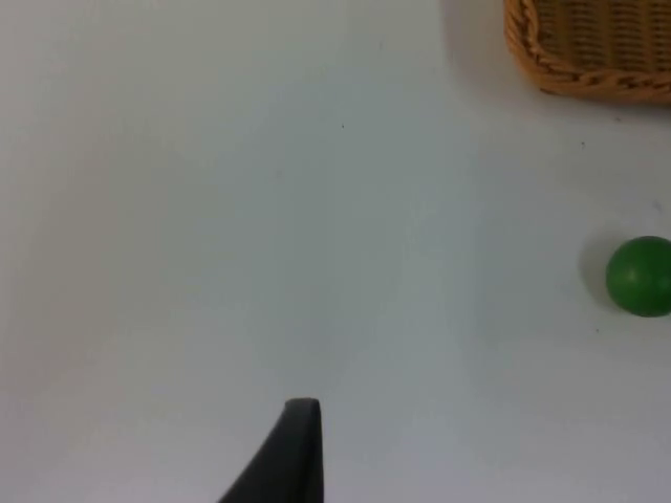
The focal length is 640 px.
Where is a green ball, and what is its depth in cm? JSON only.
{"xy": [640, 275], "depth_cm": 34.4}
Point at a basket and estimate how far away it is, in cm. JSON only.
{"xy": [587, 53], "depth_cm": 40.0}
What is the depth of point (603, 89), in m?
0.39
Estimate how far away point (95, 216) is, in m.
0.36
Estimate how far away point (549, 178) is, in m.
0.39
